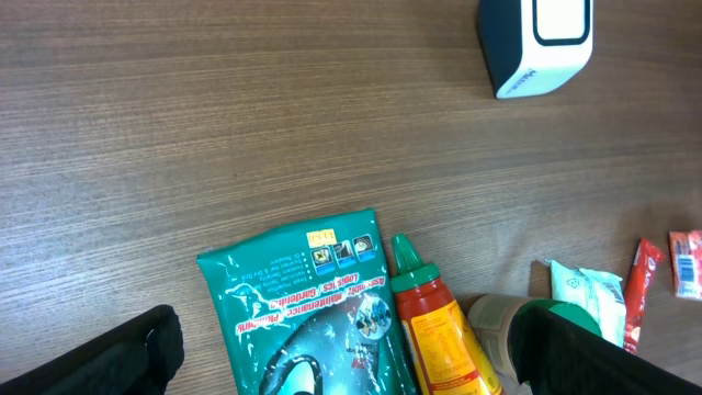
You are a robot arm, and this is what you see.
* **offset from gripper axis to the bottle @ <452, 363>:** Right 7.3 cm; down 14.6 cm.
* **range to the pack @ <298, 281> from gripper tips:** 17.3 cm.
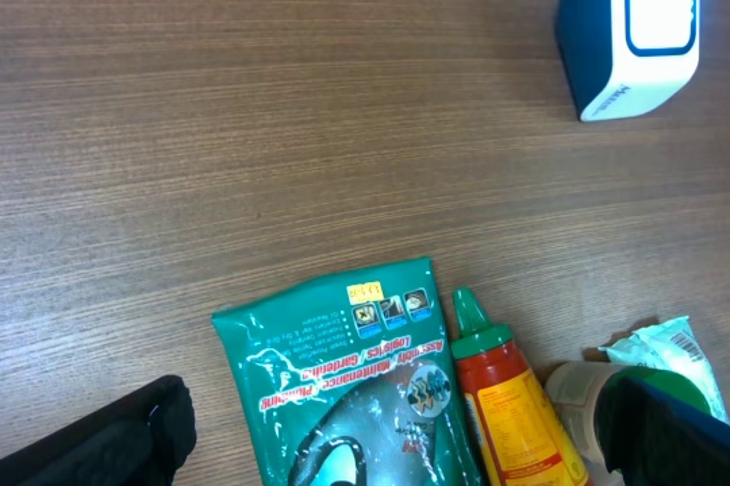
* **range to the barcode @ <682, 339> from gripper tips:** 34.6 cm.
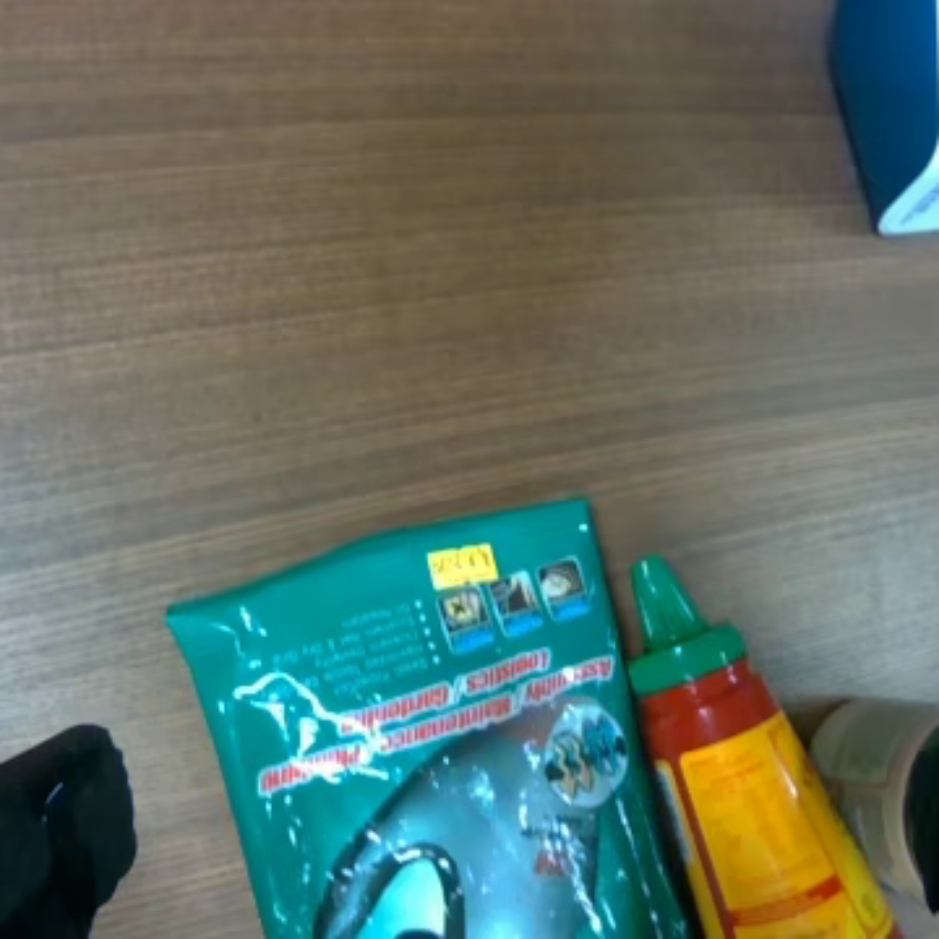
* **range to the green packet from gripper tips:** 17.4 cm.
